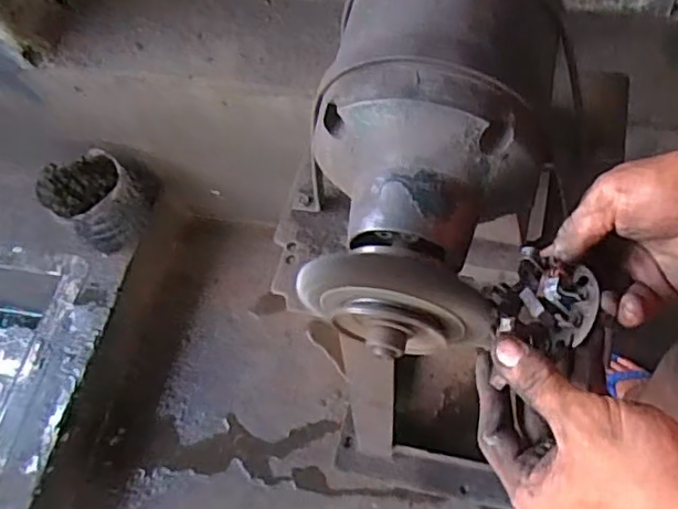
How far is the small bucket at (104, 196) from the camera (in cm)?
131.1
